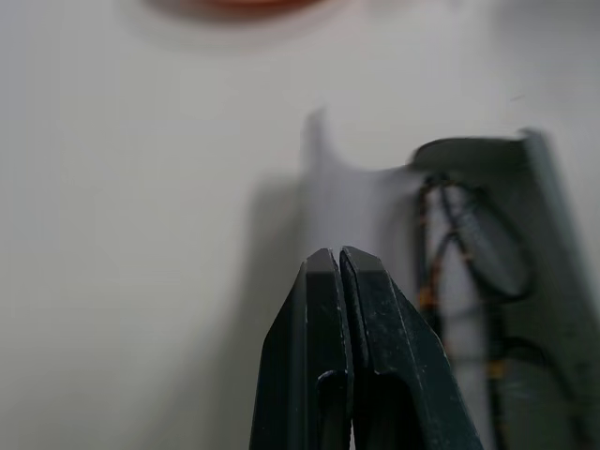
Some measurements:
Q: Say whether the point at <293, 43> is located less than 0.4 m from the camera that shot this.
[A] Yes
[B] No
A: [A] Yes
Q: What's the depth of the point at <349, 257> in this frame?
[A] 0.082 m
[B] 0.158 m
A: [A] 0.082 m
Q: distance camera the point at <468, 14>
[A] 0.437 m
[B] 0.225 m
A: [B] 0.225 m
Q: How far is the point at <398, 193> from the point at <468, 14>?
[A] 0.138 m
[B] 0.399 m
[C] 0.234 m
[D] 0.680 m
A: [A] 0.138 m
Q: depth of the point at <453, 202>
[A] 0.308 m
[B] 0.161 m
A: [B] 0.161 m
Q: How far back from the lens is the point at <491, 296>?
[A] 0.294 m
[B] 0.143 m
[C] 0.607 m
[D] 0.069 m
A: [B] 0.143 m
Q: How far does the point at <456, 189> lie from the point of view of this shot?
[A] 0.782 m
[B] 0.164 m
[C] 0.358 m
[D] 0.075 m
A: [B] 0.164 m
